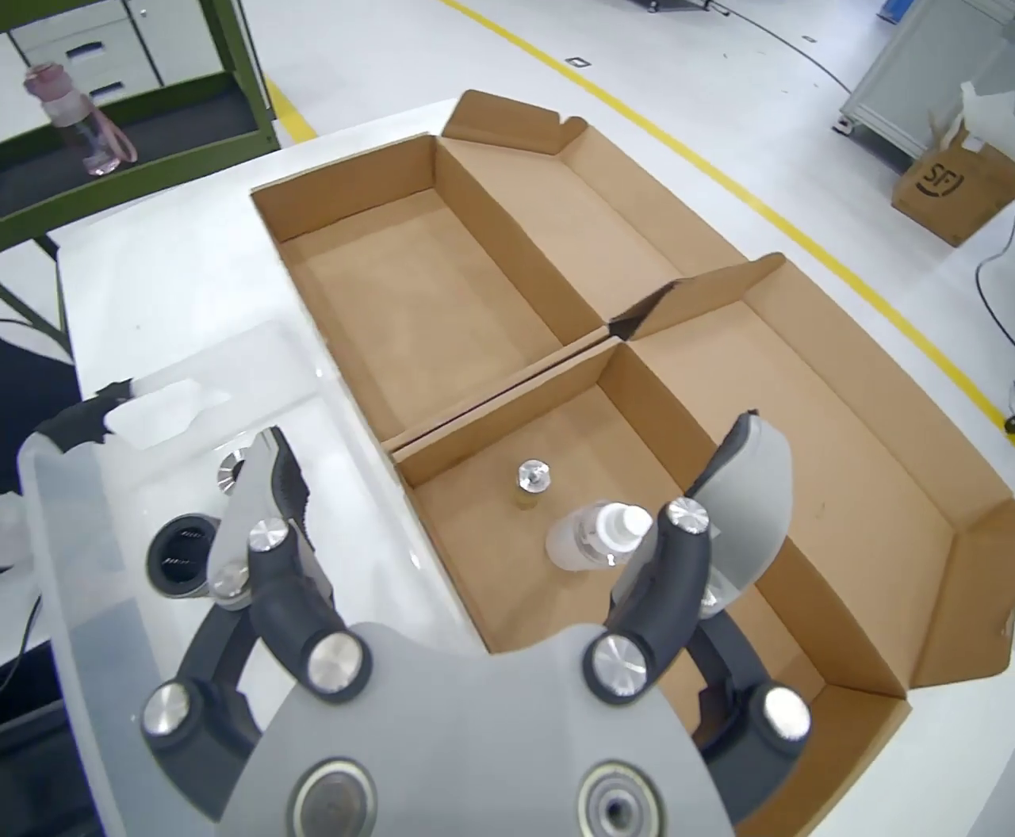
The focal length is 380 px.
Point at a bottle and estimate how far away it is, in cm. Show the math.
Pixel: (597, 536)
Edge pixels: (588, 506), (611, 566)
Apparent size = sqrt((611 - 588)^2 + (566 - 506)^2) = 64 px
Physical size: about 3.6 cm
Distance = focal length * physical size / apparent size = 380 * 3.6 / 64 = 21.4 cm
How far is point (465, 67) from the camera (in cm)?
167.9
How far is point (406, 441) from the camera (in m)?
0.269
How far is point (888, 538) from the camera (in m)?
0.273
